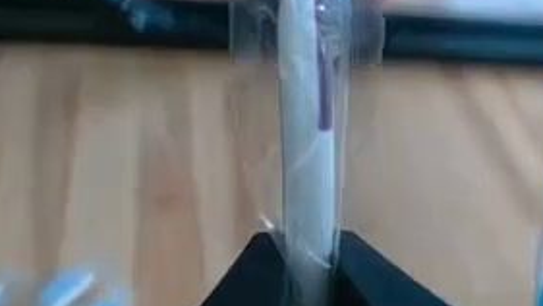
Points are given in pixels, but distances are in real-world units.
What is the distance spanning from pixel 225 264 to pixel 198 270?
0.02 m

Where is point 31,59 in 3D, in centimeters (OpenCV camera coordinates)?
(-19.5, -7.6, 50.7)

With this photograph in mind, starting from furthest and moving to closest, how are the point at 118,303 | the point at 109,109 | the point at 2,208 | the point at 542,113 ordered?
the point at 542,113 > the point at 109,109 > the point at 2,208 > the point at 118,303

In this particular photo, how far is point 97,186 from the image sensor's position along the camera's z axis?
0.42 m

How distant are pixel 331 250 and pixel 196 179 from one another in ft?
1.14

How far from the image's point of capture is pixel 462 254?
0.43 m

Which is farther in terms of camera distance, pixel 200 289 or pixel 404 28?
pixel 404 28

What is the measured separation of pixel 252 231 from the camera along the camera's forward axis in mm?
413

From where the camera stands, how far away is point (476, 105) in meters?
0.56

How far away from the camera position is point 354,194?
1.486 ft

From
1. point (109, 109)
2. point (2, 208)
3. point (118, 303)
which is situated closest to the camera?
point (118, 303)

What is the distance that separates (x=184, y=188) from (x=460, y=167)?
21.7 cm

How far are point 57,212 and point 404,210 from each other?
0.24m

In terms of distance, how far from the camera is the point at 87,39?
1.737 ft

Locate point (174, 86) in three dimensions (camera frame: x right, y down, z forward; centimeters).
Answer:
(-7.9, -5.4, 51.2)

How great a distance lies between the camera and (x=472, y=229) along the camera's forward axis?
44.7 centimetres

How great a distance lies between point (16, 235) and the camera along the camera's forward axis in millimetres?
377

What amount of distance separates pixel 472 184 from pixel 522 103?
138 mm

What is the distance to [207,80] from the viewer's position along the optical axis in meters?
0.52

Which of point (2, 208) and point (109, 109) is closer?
point (2, 208)

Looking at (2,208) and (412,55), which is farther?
(412,55)

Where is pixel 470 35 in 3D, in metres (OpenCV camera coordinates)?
(0.194, -0.114, 0.620)

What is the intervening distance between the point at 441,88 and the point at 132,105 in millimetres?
276
